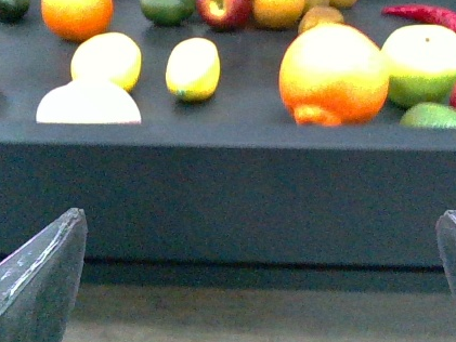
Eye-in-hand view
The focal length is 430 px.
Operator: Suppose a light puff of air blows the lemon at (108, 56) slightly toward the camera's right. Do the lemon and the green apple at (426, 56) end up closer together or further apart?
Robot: closer together
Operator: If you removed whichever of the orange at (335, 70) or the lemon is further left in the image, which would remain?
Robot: the orange
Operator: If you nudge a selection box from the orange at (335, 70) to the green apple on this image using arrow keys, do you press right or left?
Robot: right
